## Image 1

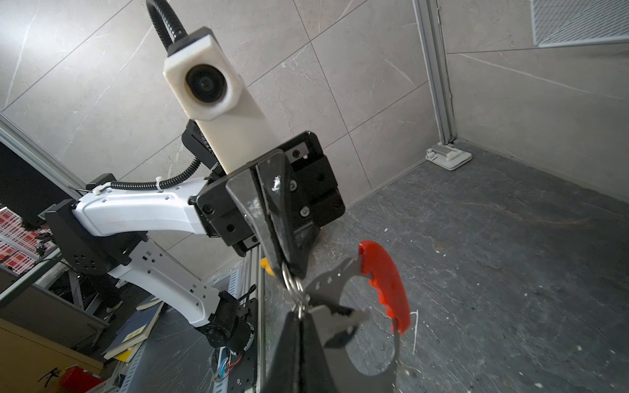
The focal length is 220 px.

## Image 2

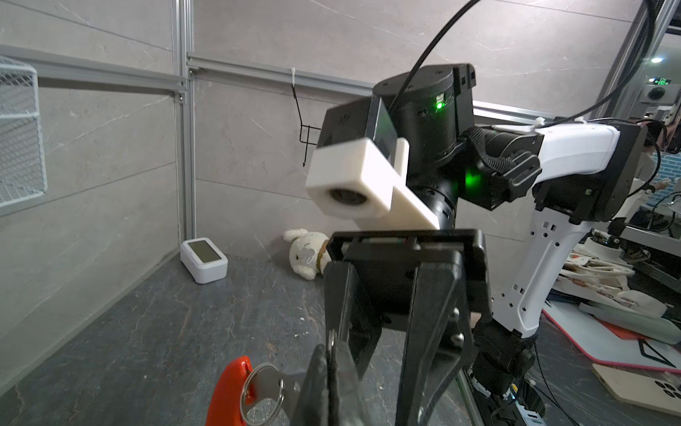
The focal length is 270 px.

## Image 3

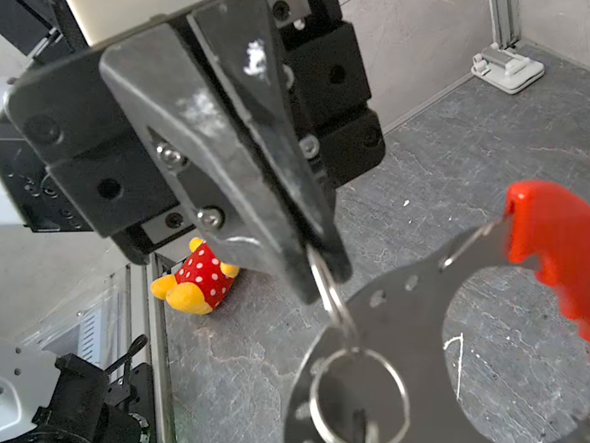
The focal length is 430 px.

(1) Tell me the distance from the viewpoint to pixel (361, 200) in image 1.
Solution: 0.703 m
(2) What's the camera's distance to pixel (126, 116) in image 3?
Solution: 0.129 m
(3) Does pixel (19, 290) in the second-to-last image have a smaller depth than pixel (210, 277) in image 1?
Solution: yes
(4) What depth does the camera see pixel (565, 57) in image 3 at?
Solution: 0.625 m
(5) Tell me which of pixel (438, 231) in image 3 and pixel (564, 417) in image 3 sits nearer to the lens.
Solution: pixel (564, 417) in image 3
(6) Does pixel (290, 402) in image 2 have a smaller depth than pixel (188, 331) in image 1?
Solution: yes
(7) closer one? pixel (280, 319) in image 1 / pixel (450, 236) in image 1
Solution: pixel (450, 236) in image 1
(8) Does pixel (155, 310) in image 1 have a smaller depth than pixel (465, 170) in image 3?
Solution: no
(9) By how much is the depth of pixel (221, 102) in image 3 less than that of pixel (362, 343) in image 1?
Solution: 0.312 m
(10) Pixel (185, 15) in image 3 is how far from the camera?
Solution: 0.122 m
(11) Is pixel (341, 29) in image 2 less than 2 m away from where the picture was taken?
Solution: yes
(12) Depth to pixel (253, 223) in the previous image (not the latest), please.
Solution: 0.796 m
